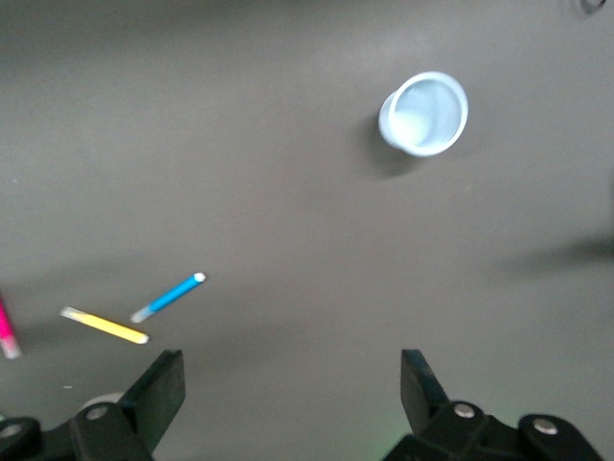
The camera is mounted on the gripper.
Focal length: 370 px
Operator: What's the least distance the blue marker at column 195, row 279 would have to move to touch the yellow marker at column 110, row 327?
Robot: 1 cm
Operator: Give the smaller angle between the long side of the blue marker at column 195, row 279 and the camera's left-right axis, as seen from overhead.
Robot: 33 deg
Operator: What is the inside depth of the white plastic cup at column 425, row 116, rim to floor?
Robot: 10 cm
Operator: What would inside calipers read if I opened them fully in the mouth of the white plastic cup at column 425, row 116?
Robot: 8 cm
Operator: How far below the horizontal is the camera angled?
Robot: 78 deg
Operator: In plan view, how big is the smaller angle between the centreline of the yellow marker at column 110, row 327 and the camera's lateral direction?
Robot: 20 deg
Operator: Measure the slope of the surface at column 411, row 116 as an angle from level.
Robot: 5 deg
